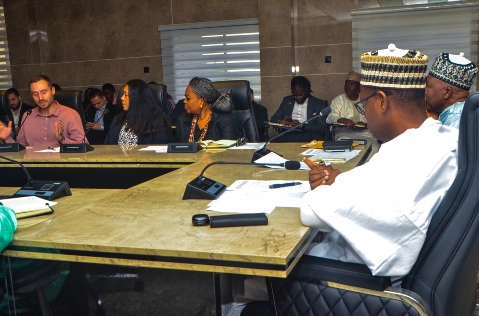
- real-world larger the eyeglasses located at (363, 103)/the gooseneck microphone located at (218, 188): The gooseneck microphone
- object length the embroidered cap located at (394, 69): 0.21 meters
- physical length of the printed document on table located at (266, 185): 0.30 meters
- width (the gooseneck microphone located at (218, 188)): 0.10 meters
